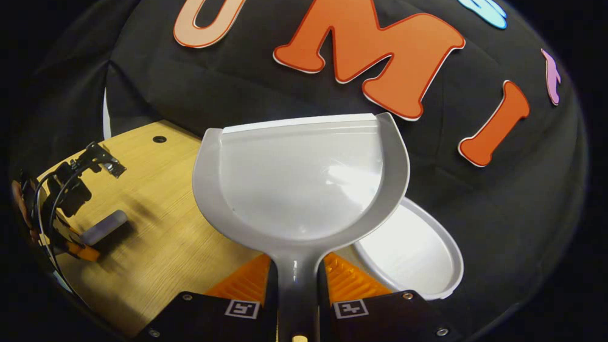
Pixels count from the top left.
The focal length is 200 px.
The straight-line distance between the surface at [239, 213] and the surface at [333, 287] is 4 inches.
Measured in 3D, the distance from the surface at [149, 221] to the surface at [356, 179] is 14 inches.
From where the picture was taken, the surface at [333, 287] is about 3 inches away.
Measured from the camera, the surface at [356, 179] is 7 inches away.
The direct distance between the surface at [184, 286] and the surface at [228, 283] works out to 9 inches.
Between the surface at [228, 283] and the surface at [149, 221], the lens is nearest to the surface at [228, 283].
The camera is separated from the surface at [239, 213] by 6 inches.
